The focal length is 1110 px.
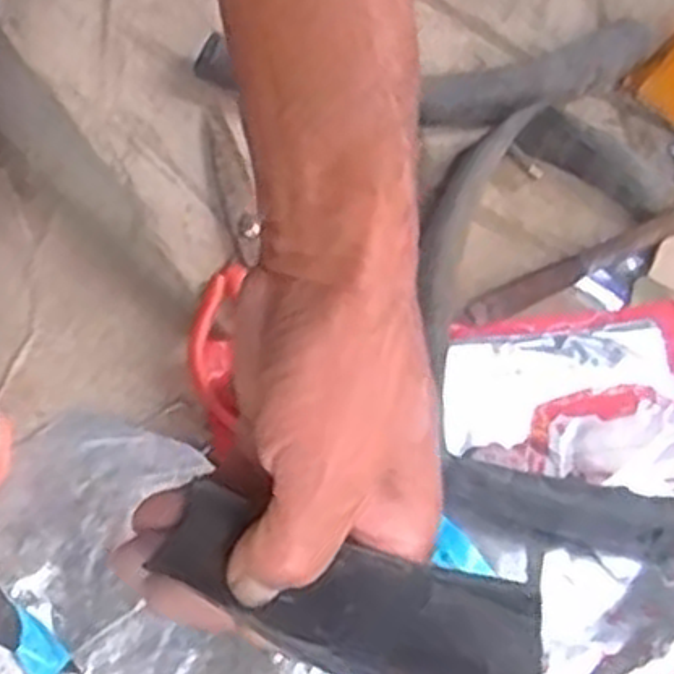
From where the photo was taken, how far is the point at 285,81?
33.6 cm

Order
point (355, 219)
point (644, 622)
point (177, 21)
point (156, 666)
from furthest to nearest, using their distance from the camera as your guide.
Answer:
1. point (177, 21)
2. point (644, 622)
3. point (156, 666)
4. point (355, 219)

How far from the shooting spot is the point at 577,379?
0.676 metres

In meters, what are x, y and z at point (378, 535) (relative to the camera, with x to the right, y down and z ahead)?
(0.013, 0.061, 0.338)

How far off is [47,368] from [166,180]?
130mm

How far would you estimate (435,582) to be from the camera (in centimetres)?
33.8

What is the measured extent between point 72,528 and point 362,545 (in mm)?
266

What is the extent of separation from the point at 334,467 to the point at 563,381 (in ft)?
1.261

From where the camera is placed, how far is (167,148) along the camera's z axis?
65.8 centimetres

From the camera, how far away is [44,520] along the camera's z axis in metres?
0.562

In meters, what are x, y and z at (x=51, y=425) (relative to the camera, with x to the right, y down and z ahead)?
(-0.156, 0.048, 0.595)

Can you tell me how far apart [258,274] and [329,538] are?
89 mm

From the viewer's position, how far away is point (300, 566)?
319 mm

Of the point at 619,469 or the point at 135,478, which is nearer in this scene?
the point at 135,478

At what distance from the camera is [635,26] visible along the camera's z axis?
80.8 cm

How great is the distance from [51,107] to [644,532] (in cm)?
41.9

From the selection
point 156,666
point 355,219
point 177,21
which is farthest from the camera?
point 177,21

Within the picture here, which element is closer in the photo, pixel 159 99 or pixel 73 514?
pixel 73 514

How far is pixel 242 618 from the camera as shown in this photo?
1.094 feet

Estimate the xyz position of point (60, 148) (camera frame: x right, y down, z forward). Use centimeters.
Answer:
(-16.8, -11.5, 67.0)

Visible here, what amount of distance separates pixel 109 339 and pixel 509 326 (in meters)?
0.239

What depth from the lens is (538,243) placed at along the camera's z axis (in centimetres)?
72.3

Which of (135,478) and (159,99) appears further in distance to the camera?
(159,99)
